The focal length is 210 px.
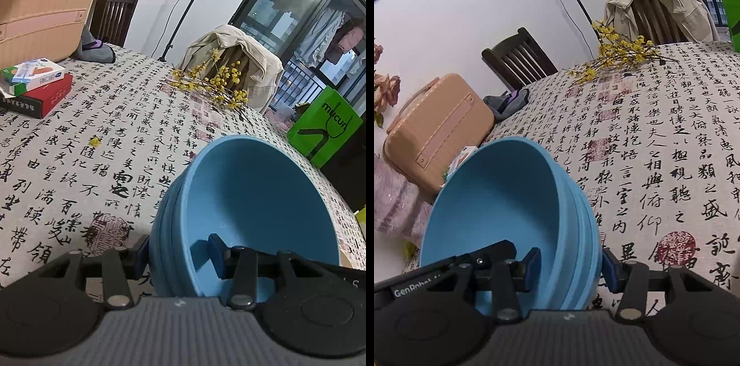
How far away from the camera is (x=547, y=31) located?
4.152 ft

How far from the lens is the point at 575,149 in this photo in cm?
36.1

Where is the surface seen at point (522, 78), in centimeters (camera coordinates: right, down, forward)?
(-18.2, -54.3, 97.3)

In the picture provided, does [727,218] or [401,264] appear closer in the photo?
[727,218]

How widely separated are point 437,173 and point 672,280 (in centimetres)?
55.6

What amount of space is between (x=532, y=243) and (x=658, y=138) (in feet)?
0.78

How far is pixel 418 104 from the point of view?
43.5cm

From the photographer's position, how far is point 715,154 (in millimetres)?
215

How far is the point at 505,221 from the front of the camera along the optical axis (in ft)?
0.59

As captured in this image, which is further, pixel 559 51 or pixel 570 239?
pixel 559 51

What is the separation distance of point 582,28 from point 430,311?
6.494 ft

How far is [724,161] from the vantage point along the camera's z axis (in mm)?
202

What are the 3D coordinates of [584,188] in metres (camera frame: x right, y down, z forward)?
(0.039, 0.008, 0.294)

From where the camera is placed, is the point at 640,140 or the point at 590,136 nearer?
the point at 640,140

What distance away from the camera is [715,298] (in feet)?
0.16

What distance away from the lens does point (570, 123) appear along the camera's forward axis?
42.3 centimetres

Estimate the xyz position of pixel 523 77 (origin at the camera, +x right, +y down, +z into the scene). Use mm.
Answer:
(-178, -549, 977)

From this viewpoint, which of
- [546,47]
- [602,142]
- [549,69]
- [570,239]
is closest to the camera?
[570,239]

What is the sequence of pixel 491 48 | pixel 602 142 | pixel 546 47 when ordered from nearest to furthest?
1. pixel 602 142
2. pixel 491 48
3. pixel 546 47

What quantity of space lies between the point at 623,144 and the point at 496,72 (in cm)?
84.3

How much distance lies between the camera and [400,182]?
0.36m

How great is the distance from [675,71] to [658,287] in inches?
18.86

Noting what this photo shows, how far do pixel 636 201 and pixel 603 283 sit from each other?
10.5cm
